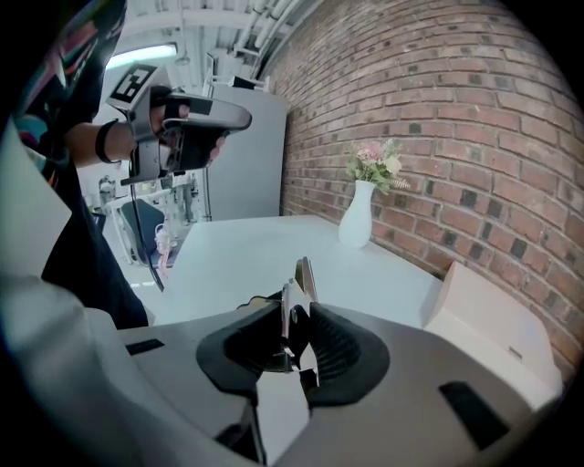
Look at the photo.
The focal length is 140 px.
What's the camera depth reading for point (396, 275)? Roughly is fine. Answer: 30 cm
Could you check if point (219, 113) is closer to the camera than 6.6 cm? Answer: no
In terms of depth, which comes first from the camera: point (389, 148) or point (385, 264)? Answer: point (389, 148)
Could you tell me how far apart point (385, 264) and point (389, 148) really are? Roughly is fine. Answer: 32 cm
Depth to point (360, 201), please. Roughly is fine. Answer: 38 cm
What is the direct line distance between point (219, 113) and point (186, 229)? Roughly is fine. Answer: 284 cm
